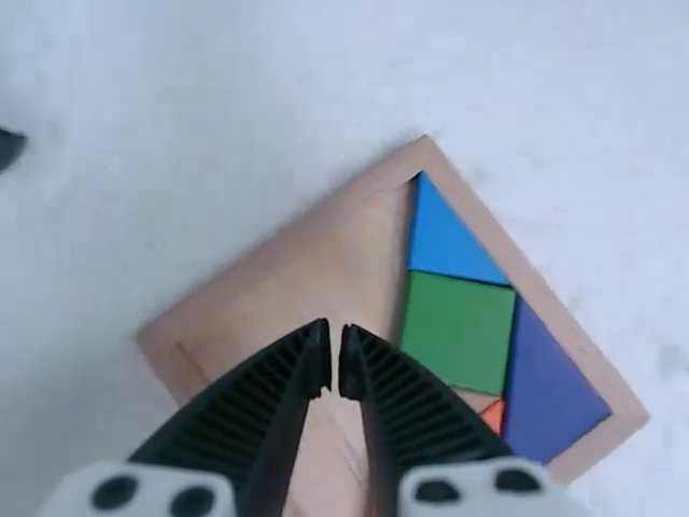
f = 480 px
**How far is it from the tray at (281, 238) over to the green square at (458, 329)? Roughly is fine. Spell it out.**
six centimetres

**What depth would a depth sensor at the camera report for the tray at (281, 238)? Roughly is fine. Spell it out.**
sixteen centimetres

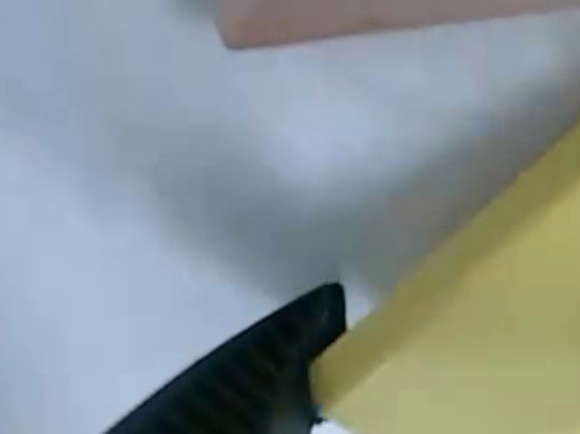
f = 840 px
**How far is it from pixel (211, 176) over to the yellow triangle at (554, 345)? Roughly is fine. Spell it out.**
five centimetres

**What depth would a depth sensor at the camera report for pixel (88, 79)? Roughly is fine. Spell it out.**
ten centimetres

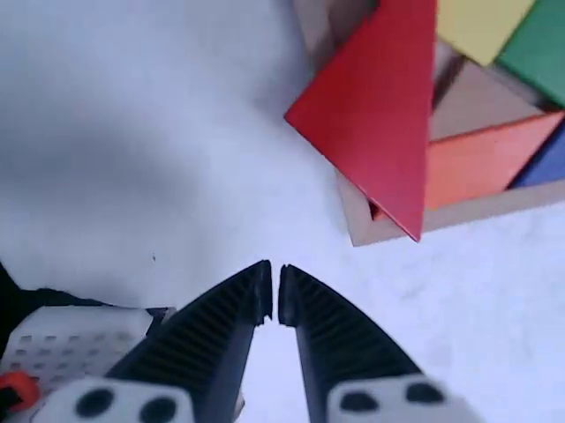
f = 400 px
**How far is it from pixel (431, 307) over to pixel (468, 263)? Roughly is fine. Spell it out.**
three centimetres

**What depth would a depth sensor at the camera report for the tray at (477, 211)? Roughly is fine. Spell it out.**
fifteen centimetres

